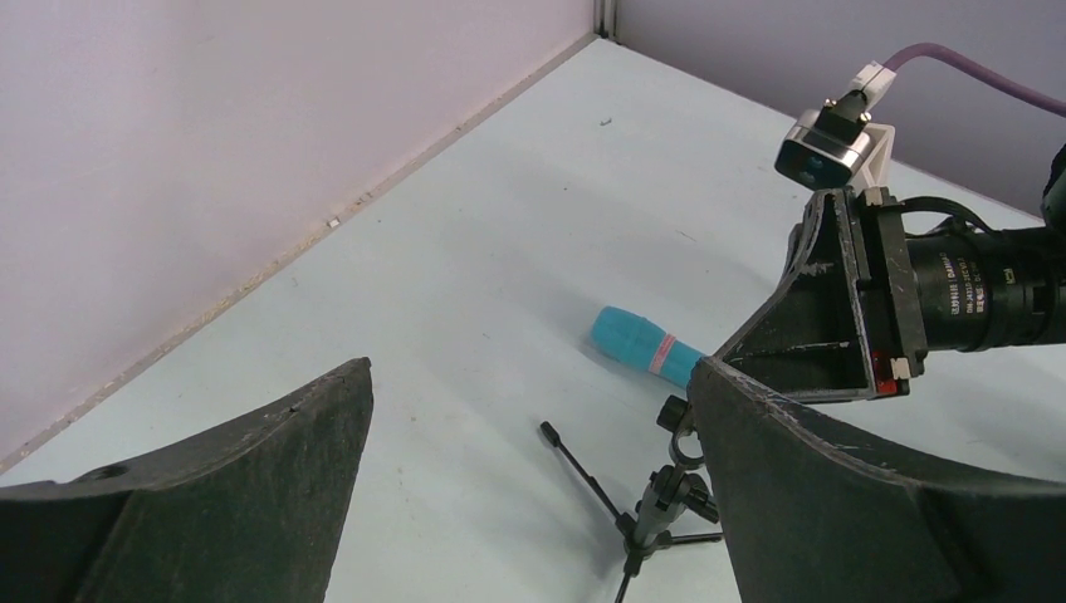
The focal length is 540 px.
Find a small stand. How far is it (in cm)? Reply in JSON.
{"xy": [675, 493], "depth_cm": 32.9}
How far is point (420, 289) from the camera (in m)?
0.569
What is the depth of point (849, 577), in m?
0.074
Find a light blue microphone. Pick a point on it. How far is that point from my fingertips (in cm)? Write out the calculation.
Where the fingertips would meet: pixel (531, 371), depth ~ 14.9 cm
Light blue microphone: pixel (631, 339), depth ~ 47.5 cm
Forward = object depth - fingertip depth = 47.5 - 14.9 = 32.6 cm
Right of the fingertips ~ 8.5 cm
Down from the fingertips ~ 1.4 cm
Distance = sqrt(forward**2 + right**2 + down**2) = sqrt(32.6**2 + 8.5**2 + 1.4**2) = 33.7 cm
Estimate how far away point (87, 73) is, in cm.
40.0
